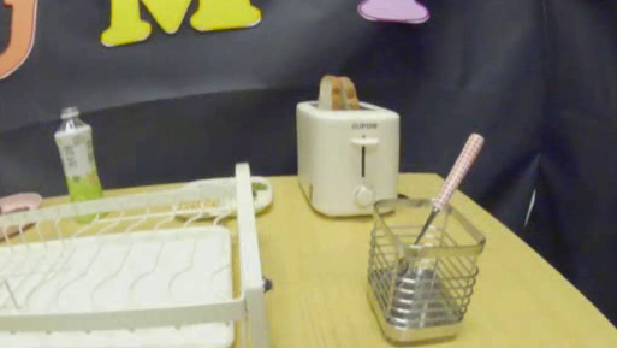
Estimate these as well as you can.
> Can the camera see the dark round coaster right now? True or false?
false
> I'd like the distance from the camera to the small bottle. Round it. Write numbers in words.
fifty-two centimetres
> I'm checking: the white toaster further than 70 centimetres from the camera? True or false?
false
